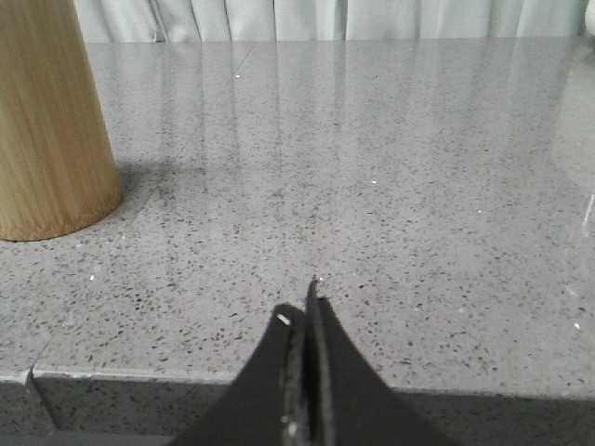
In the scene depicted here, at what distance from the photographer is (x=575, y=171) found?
1.042ft

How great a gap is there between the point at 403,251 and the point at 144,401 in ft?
0.47

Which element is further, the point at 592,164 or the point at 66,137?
the point at 592,164

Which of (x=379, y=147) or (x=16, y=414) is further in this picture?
(x=379, y=147)

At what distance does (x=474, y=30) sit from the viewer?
693 mm

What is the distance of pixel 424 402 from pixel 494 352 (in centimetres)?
3.7

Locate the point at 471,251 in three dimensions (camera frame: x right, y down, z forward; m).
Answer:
(0.094, 0.021, 0.243)

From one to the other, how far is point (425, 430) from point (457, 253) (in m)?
0.19

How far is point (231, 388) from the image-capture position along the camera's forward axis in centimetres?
7.7

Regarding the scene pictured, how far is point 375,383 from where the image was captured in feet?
0.25

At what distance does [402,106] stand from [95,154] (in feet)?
0.95

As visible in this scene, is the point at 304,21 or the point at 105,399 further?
the point at 304,21

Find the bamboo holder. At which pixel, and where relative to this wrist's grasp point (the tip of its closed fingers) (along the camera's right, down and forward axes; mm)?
(47, 122), offset (-129, -78, 119)

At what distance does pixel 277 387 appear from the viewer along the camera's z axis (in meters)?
0.08

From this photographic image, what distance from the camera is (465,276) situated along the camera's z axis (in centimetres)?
22.5

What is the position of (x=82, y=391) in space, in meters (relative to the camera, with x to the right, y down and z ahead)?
(-0.085, 0.072, 0.184)

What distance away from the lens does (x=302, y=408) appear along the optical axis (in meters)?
0.10

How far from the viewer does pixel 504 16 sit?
2.242ft
